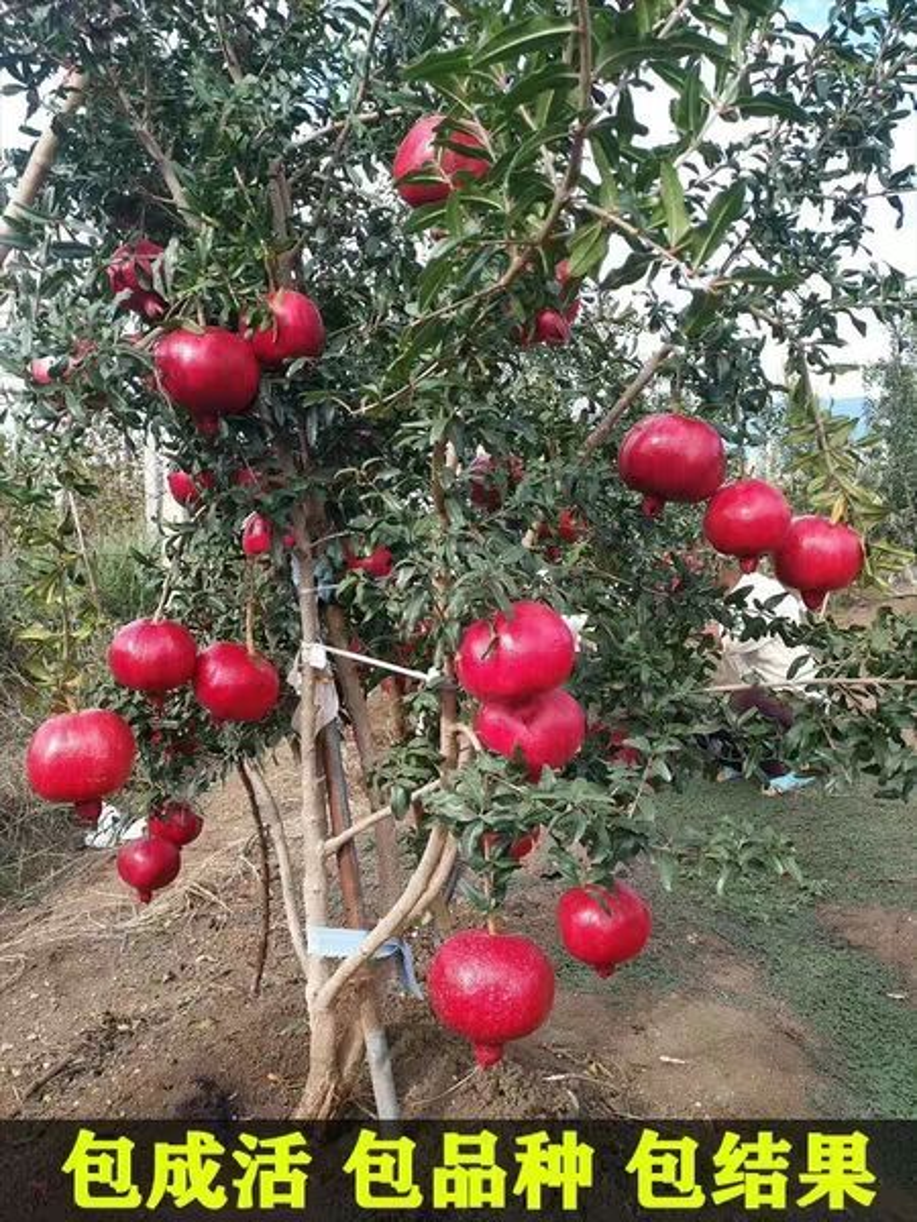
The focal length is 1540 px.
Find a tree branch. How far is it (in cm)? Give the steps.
Pixel: (626, 398)
Endpoints: (585, 453), (671, 345)
Apparent size = sqrt((671 - 585)^2 + (453 - 345)^2) = 138 px
True size: about 12.3 cm
Distance from the camera = focal length * true size / apparent size = 1540 * 12.3 / 138 = 137.3 cm
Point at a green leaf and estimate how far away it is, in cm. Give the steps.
Pixel: (524, 39)
Endpoints: (473, 60), (575, 23)
Apparent size = sqrt((575 - 473)^2 + (60 - 23)^2) = 109 px
True size: about 6.3 cm
Distance from the camera = focal length * true size / apparent size = 1540 * 6.3 / 109 = 89.0 cm
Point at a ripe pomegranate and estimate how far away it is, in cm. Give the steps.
Pixel: (490, 988)
Endpoints: (451, 937), (526, 1033)
Apparent size = sqrt((526 - 451)^2 + (1033 - 937)^2) = 122 px
True size: about 9.2 cm
Distance from the camera = focal length * true size / apparent size = 1540 * 9.2 / 122 = 116.1 cm
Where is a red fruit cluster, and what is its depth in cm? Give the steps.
Pixel: (736, 506)
Endpoints: (626, 434), (852, 581)
Apparent size = sqrt((852 - 626)^2 + (581 - 434)^2) = 270 px
True size: about 20.8 cm
Distance from the camera = focal length * true size / apparent size = 1540 * 20.8 / 270 = 118.6 cm
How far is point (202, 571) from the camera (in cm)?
150.3
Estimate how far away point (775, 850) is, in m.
1.209
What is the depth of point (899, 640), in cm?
129.2
